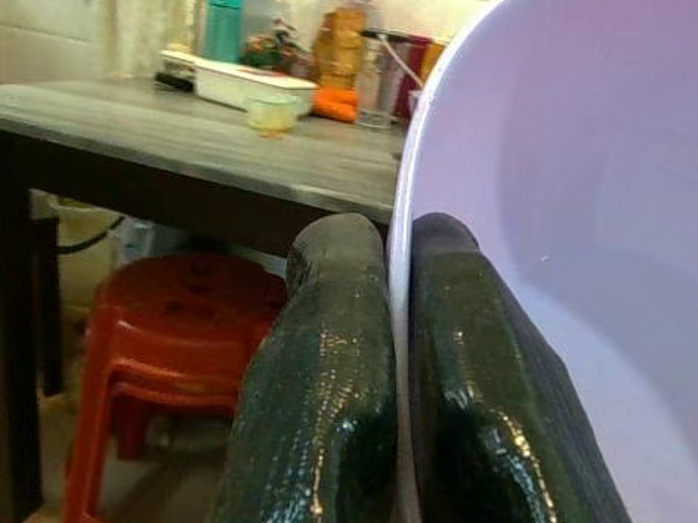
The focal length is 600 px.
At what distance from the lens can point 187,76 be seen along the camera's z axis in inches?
40.82

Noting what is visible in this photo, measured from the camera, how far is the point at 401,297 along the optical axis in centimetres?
7.6

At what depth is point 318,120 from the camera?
99.4 cm

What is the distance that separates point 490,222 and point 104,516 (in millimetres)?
1152

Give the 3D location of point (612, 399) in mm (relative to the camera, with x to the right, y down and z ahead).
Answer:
(59, 31, 135)

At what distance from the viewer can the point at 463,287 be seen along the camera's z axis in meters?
0.07

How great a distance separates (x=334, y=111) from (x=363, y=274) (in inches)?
38.42

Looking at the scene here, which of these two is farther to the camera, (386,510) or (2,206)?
(2,206)

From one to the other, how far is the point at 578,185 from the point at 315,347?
9.1cm

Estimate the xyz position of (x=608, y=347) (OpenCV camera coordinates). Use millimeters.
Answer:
(60, 20, 138)

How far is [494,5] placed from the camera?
9.2 cm

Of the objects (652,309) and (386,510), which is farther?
(652,309)

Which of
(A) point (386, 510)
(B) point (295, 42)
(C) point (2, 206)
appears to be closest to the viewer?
(A) point (386, 510)

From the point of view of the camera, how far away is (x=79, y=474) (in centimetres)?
91.9

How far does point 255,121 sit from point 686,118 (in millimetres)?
779

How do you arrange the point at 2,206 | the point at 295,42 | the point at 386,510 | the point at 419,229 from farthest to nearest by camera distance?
the point at 295,42, the point at 2,206, the point at 419,229, the point at 386,510

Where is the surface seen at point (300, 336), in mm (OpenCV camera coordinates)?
(-5, 8, 64)

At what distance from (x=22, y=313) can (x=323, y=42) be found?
0.72m

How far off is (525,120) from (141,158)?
62.5 cm

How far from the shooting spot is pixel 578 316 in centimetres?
13.9

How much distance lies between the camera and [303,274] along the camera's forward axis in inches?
3.07

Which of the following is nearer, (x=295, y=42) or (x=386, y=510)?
(x=386, y=510)

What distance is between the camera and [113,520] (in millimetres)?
1072
